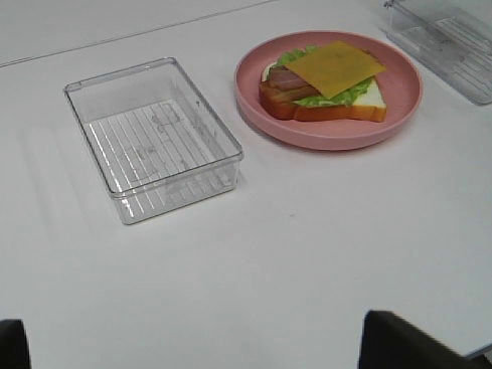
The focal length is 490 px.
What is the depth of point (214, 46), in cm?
68.5
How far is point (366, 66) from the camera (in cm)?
57.1
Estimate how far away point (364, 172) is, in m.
0.511
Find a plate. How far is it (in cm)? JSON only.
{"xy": [399, 82], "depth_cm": 58.1}
